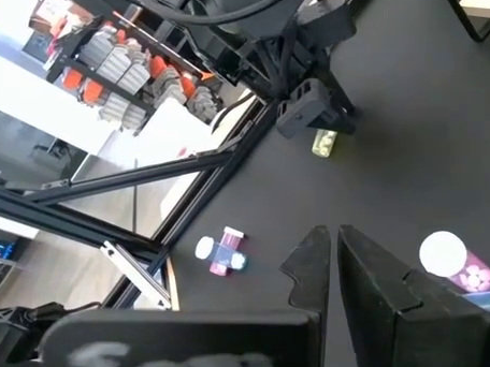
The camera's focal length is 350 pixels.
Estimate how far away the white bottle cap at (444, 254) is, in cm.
19.8
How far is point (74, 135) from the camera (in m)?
4.607
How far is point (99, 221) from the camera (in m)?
0.555
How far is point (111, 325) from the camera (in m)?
0.034
